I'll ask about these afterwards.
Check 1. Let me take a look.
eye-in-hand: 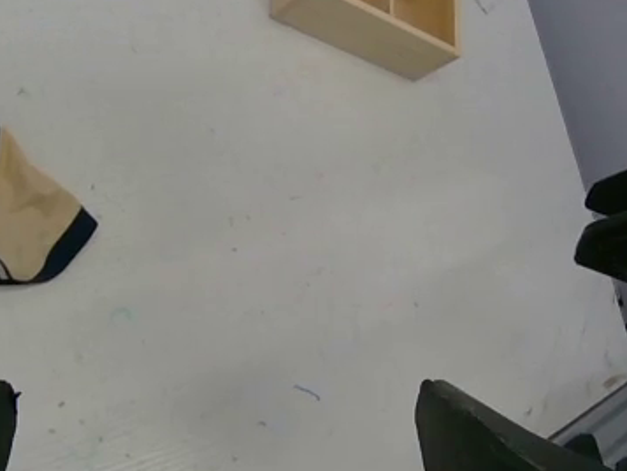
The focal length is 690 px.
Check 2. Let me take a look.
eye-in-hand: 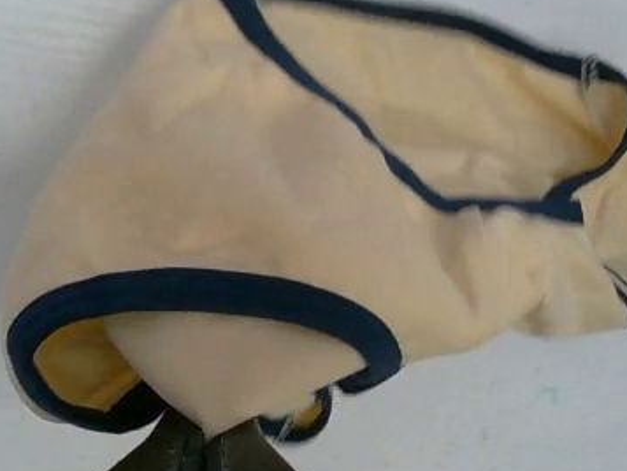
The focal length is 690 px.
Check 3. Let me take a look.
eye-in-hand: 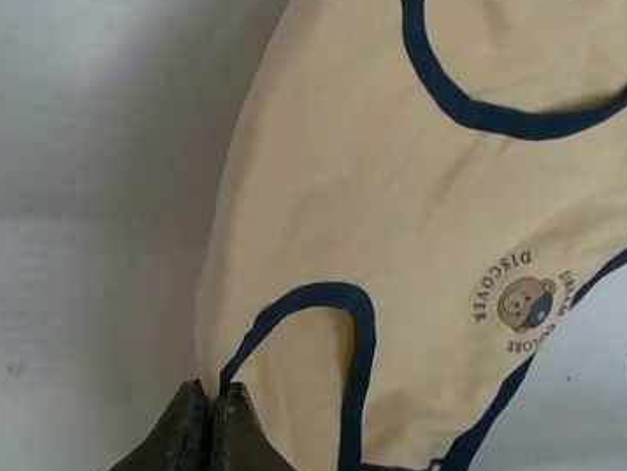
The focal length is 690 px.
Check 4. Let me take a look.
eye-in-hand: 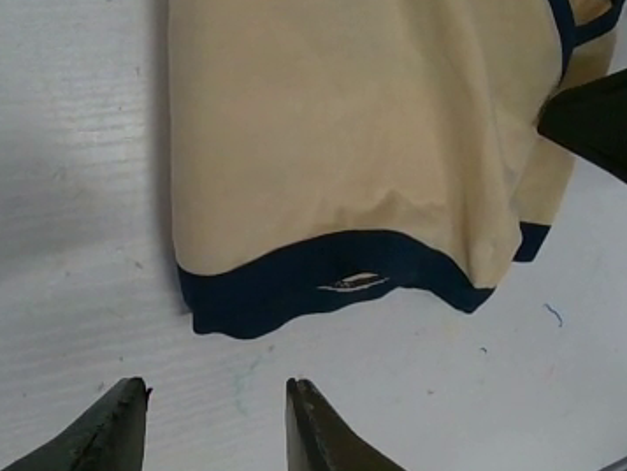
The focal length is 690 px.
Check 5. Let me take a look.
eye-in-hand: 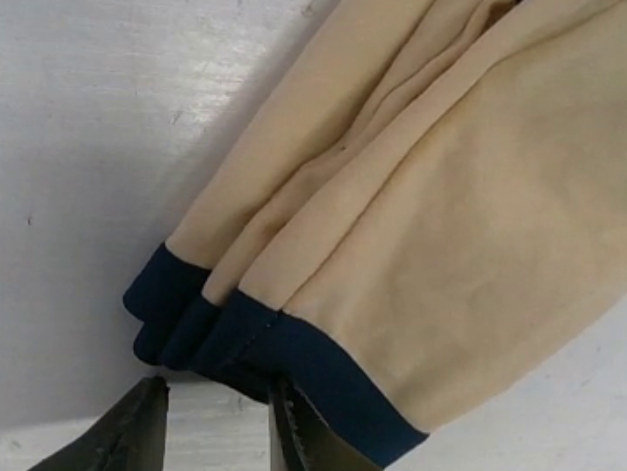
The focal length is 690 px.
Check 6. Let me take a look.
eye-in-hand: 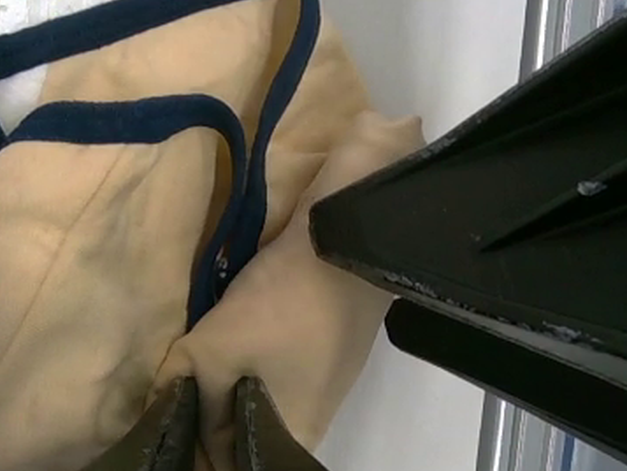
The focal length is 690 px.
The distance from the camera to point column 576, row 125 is 12.6 cm.
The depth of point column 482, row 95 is 23.9 cm.
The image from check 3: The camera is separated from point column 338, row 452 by 25.4 cm.
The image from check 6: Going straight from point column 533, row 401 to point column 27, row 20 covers 12.6 cm.
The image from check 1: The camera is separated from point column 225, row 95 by 49.8 cm.
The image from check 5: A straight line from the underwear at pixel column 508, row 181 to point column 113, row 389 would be 9.2 cm long.
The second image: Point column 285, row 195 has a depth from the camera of 19.2 cm.
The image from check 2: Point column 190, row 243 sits 16.8 cm from the camera.
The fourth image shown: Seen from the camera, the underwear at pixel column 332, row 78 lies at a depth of 19.8 cm.
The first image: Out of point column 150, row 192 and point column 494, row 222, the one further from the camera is point column 494, row 222.
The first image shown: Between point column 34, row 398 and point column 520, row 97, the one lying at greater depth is point column 520, row 97.
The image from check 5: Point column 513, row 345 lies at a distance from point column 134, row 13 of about 10.9 cm.
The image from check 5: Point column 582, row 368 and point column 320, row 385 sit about 8.8 cm from each other.
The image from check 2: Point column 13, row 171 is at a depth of 20.2 cm.
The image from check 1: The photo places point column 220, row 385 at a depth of 44.7 cm.
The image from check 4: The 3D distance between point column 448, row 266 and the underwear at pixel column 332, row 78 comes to 8.5 cm.
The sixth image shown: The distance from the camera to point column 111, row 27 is 13.4 cm.
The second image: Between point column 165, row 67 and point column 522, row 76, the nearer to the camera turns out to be point column 165, row 67.
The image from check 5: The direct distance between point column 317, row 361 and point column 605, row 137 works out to 7.3 cm.
